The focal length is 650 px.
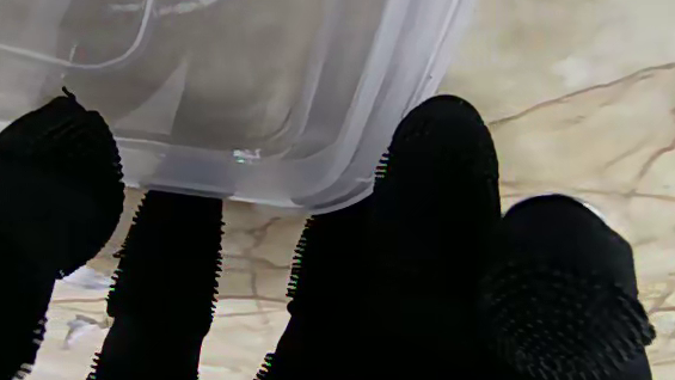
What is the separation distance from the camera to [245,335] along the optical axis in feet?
0.657

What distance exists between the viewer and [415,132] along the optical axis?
0.106 metres

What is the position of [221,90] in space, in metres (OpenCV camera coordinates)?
(-0.021, -0.018, 0.116)

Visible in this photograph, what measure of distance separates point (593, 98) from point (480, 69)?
0.019 meters

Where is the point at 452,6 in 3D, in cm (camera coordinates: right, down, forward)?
(1.6, -2.7, 10.0)

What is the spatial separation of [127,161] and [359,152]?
0.150 ft

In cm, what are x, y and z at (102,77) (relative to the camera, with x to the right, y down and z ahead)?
(-4.3, -2.1, 11.5)

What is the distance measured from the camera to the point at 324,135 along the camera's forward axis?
0.398 ft

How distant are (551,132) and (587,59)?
1.7 cm

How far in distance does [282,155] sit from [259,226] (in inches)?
1.17

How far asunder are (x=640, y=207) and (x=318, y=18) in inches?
2.96

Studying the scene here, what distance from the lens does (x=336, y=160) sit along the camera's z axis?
0.125 m

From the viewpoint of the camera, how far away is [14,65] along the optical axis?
113 mm

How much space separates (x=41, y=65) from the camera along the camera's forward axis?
0.370ft

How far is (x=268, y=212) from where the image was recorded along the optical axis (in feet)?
0.477

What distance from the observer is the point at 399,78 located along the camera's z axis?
0.362ft

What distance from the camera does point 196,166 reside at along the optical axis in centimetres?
12.7

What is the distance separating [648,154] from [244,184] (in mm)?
72
